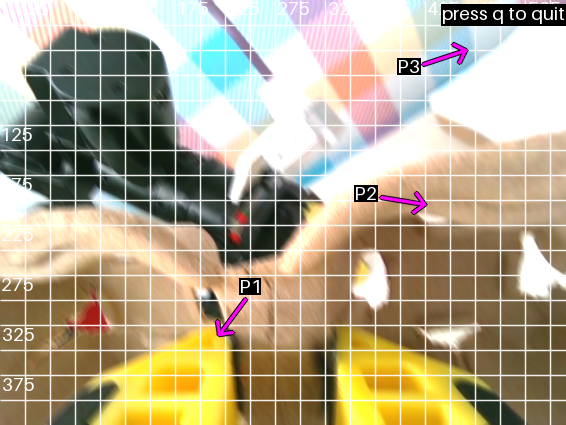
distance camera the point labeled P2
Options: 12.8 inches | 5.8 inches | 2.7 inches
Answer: 2.7 inches
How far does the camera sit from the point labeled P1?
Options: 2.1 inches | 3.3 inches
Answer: 3.3 inches
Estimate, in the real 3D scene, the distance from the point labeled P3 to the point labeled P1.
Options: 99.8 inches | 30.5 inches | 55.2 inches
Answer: 30.5 inches
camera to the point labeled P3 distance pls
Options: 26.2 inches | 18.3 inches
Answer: 26.2 inches
